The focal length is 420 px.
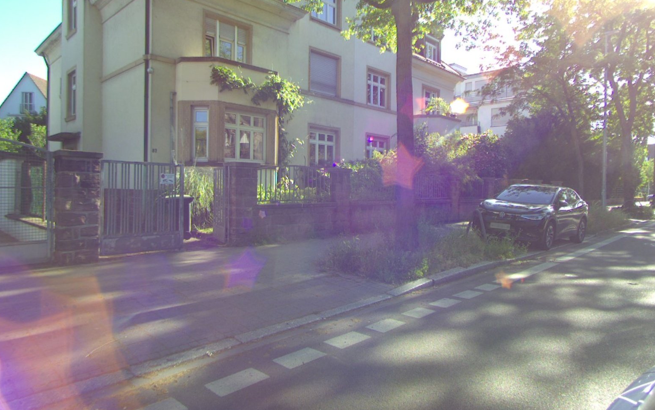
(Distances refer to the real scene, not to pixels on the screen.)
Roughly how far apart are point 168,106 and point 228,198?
5.52m

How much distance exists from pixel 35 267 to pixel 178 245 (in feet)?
8.30

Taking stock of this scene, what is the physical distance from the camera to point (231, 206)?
9222 millimetres

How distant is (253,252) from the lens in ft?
27.0

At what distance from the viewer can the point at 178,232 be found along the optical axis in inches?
327

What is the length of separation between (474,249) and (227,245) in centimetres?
541

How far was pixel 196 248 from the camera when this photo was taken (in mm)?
8433

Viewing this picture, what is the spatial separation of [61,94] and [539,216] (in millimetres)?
18051

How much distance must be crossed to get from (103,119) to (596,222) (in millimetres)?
18244

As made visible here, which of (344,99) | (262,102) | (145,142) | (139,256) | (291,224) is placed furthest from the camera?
(344,99)

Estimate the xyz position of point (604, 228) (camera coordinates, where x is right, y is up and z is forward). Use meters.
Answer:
(9.55, -0.75, 15.56)

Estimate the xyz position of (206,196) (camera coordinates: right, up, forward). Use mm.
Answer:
(-3529, 232, 12015)

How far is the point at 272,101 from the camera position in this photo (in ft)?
47.9

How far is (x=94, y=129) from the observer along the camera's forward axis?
15.2 m

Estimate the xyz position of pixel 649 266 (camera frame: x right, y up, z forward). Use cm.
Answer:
(617, -112, 875)

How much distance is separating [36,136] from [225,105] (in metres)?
17.0

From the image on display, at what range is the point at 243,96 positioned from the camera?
13666mm

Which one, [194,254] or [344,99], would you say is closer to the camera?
[194,254]

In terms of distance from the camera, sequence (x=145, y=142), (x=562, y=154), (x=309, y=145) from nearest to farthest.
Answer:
(x=145, y=142), (x=309, y=145), (x=562, y=154)

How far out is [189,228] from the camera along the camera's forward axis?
33.9ft

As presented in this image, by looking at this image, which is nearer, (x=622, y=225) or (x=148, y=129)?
(x=148, y=129)

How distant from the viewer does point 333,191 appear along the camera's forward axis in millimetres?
11573

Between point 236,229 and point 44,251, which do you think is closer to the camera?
point 44,251
